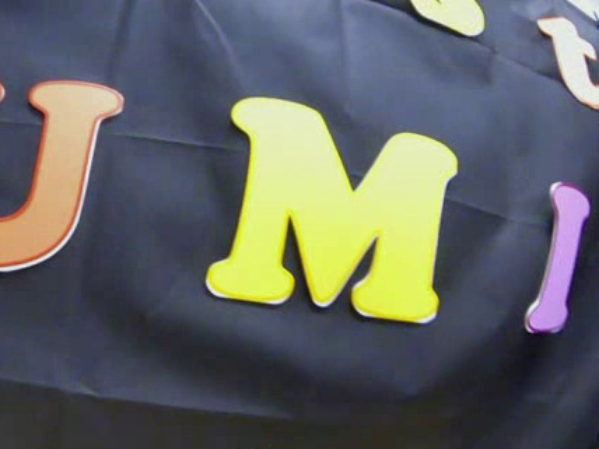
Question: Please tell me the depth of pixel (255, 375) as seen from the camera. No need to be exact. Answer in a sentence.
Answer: In camera coordinates, pixel (255, 375) has a depth of 54 centimeters.

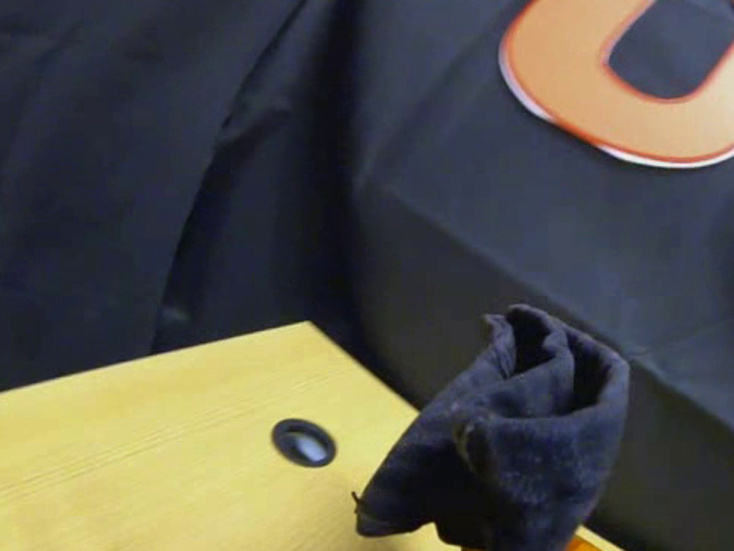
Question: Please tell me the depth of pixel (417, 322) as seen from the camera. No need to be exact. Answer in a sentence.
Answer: In camera coordinates, pixel (417, 322) has a depth of 47 centimeters.

